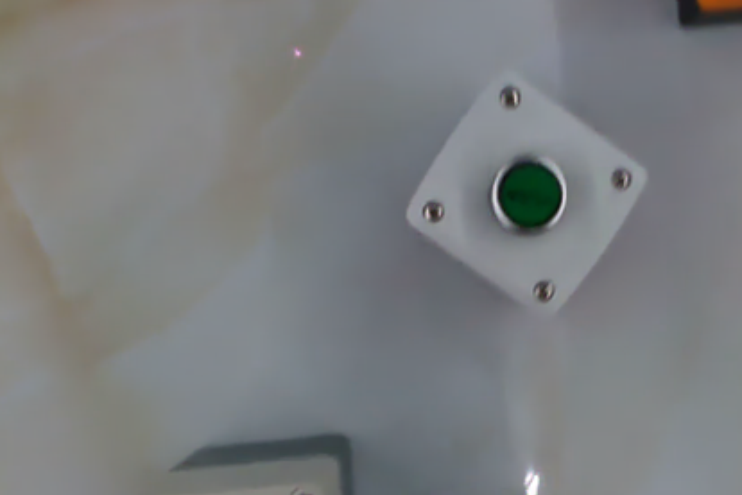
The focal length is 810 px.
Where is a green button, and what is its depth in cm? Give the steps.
Location: (529, 185)
Endpoints: (495, 195), (563, 195)
Size in pixels = 563 - 495 = 68 px
True size ≈ 2.5 cm
Distance = focal length * true size / size in pixels = 810 * 2.5 / 68 = 29.8 cm
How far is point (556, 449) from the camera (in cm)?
39.7
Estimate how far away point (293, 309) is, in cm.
38.6
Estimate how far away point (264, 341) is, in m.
0.39
